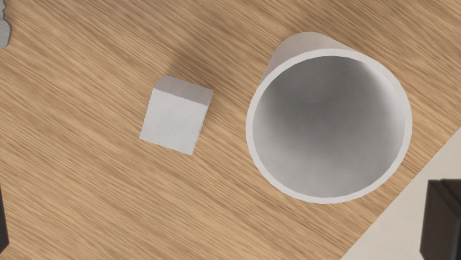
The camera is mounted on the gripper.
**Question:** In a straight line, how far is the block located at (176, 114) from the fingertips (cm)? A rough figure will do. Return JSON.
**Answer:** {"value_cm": 19}

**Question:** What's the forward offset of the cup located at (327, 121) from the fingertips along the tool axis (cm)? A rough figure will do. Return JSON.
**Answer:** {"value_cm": 18}

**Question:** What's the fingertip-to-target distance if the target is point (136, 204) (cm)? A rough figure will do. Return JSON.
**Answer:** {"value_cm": 26}

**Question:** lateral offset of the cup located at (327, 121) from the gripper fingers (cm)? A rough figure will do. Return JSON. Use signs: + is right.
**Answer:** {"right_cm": 5}

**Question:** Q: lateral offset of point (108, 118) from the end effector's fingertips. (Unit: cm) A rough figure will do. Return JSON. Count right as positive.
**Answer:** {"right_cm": -9}

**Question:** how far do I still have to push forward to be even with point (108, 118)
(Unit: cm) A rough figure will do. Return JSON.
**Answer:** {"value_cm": 22}

